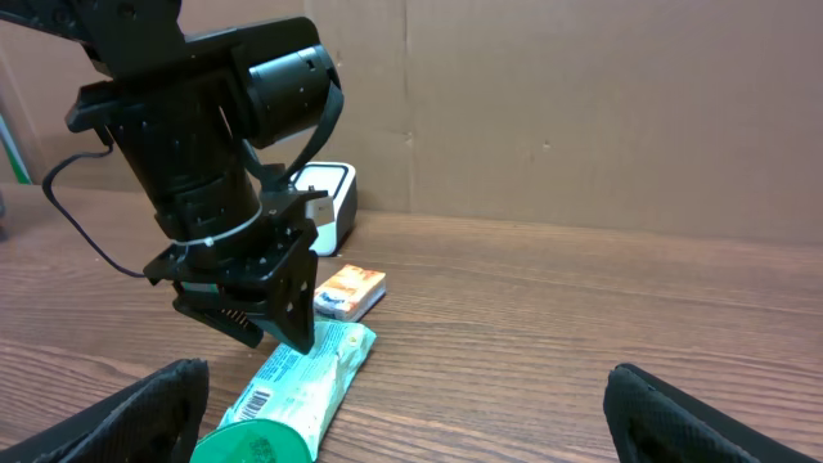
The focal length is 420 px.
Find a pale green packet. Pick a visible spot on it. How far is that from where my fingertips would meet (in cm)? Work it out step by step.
Where the fingertips would meet: pixel (406, 383), depth: about 9.5 cm
Pale green packet: pixel (292, 394), depth: about 30.3 cm
Ahead = object depth - fingertip depth = 30.3 - 9.5 = 20.8 cm
Right of the fingertips: about -8.4 cm
Down from the fingertips: about 8.5 cm
Straight-line distance = sqrt(ahead^2 + right^2 + down^2) = sqrt(20.8^2 + (-8.4)^2 + 8.5^2) = 24.0 cm
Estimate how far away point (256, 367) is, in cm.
35.8
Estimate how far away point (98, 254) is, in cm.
55.7
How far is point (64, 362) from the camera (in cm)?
36.9
